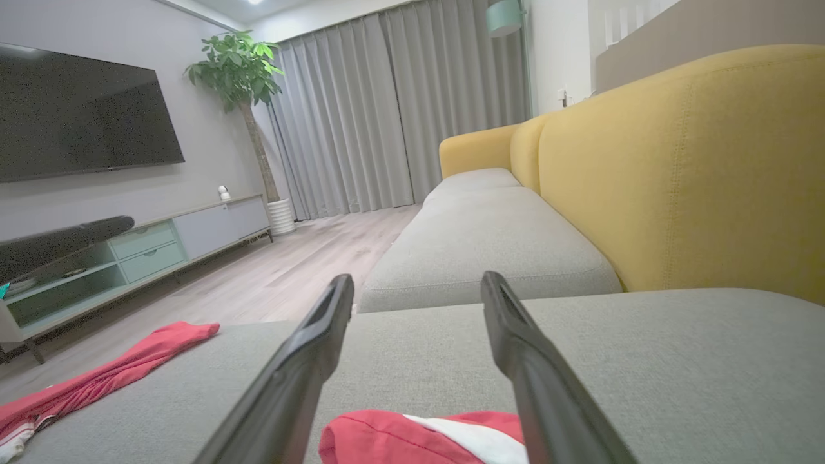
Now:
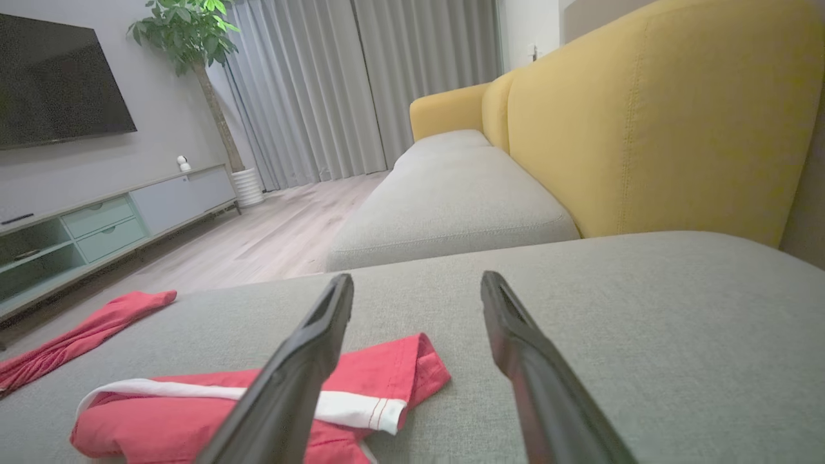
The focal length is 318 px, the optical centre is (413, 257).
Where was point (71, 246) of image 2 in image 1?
[114, 267]
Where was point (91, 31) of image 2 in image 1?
[152, 71]
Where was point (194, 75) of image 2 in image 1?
[240, 113]
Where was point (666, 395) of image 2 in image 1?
out of view
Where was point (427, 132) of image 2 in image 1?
[456, 169]
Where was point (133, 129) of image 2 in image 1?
[181, 160]
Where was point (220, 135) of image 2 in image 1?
[259, 167]
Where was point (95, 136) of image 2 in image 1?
[147, 166]
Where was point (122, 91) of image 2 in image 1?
[175, 126]
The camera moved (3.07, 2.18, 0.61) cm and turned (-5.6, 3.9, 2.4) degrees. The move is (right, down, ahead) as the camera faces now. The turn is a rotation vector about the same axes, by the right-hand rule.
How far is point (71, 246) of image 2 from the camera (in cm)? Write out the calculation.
Match in image 1: (114, 267)
Lens distortion: too large to triangulate
Depth by eye ≈ 168.2 cm
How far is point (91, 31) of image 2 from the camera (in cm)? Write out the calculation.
Match in image 1: (152, 71)
Lens distortion: too large to triangulate
Depth by eye ≈ 209.8 cm
